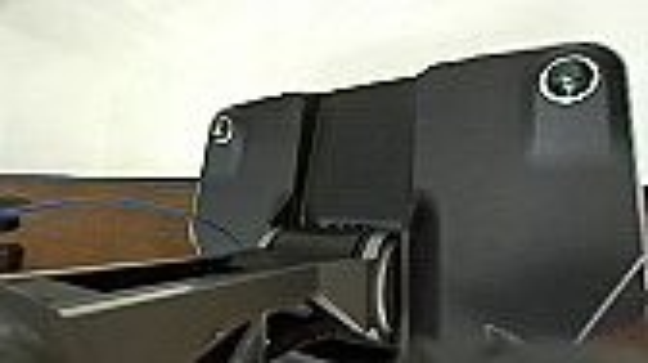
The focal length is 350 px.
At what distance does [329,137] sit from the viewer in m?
0.59

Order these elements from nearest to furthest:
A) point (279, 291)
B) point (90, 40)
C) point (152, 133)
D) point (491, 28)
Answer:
point (279, 291), point (491, 28), point (152, 133), point (90, 40)

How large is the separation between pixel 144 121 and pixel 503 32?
1.14 metres

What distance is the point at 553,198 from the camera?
1.264ft

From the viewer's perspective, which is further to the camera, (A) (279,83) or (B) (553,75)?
(A) (279,83)

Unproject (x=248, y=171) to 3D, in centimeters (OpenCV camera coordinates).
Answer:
(-13.1, -1.6, 61.5)

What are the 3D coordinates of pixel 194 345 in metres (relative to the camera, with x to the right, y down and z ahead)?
(-0.075, 0.097, 0.204)

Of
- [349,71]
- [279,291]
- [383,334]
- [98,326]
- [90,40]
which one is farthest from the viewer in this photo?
[90,40]

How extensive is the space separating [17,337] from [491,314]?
1.330 ft

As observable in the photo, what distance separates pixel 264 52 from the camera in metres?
0.99

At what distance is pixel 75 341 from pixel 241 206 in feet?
1.51

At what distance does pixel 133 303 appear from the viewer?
170 millimetres

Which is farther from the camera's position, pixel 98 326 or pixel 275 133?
pixel 275 133

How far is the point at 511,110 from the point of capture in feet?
1.38

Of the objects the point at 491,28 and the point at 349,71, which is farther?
the point at 349,71

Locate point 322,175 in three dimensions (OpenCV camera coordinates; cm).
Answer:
(-0.2, -0.9, 57.6)

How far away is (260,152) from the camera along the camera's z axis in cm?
61.0

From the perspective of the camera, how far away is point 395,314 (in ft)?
1.30

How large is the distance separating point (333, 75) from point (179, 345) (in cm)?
77.5

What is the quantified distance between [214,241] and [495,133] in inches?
18.84

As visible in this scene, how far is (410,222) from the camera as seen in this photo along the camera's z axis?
16.51 inches

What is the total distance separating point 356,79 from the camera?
843mm

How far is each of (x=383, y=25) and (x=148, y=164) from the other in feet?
2.96
